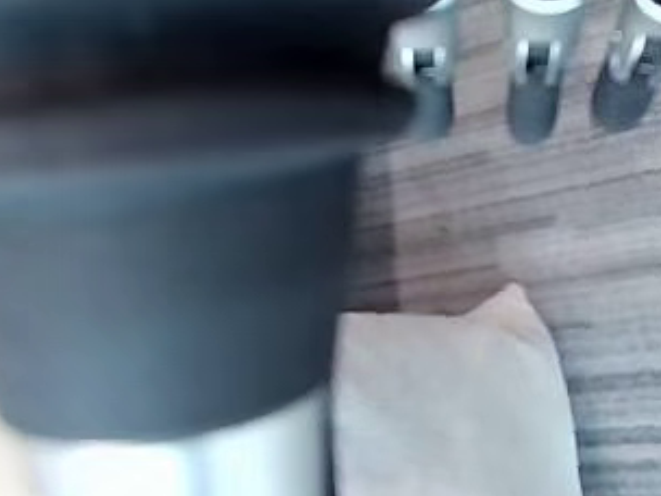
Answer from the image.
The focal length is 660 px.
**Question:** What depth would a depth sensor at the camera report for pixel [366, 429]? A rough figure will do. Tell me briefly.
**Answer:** It's 335 mm away.

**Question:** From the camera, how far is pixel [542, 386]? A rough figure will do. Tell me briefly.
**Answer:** Close to 490 mm.

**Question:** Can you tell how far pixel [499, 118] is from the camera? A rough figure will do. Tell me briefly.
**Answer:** 640 mm.

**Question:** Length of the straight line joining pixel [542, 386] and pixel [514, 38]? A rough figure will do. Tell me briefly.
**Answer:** The distance is about 400 mm.

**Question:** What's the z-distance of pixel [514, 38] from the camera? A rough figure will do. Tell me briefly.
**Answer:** 142 mm.

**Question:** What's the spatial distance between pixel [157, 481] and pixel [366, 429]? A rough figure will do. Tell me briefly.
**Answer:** approx 276 mm

